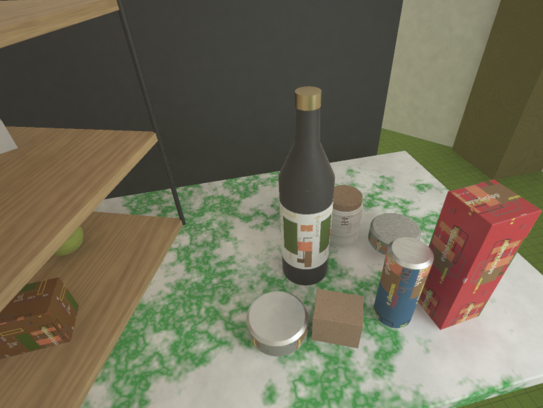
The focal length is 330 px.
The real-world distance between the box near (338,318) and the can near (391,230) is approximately 0.218 meters.
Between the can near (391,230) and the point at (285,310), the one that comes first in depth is the point at (285,310).
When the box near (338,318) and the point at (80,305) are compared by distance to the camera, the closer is the box near (338,318).
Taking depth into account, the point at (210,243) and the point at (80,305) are 0.225 meters apart.
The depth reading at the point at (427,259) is 0.387 meters.
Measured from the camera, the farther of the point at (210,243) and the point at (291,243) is the point at (210,243).
